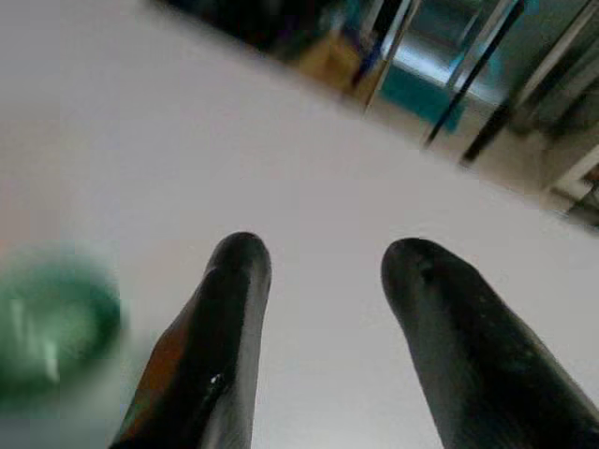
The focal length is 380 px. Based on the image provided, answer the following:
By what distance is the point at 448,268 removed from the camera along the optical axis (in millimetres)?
80

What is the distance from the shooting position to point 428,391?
82mm

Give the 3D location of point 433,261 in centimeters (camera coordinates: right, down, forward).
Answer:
(3.0, 0.9, 8.5)

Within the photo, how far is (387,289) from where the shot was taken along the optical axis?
106mm

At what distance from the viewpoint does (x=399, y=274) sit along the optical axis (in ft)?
0.315

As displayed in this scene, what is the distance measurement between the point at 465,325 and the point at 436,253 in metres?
0.025

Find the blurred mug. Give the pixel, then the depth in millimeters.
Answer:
(51, 327), 253 millimeters

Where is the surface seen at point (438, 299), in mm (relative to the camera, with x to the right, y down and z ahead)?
(27, 16, 75)

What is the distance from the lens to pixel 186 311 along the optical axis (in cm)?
6.8

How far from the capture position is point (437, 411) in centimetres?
7.7

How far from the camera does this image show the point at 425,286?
8.1 cm

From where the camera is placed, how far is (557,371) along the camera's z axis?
2.39 inches
